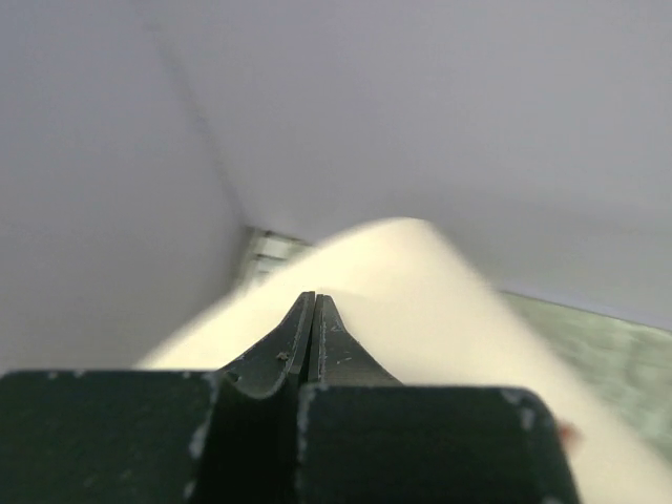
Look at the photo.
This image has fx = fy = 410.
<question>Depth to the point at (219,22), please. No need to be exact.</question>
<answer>Roughly 24 centimetres.</answer>
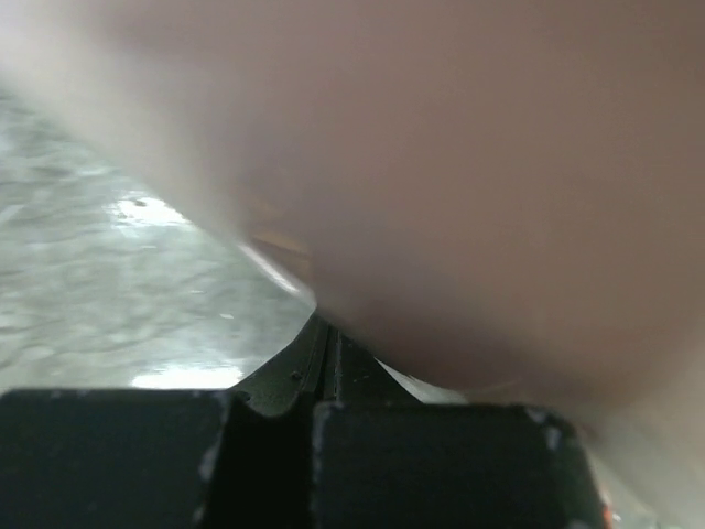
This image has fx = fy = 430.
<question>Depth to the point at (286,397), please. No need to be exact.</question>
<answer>Roughly 8 centimetres.</answer>
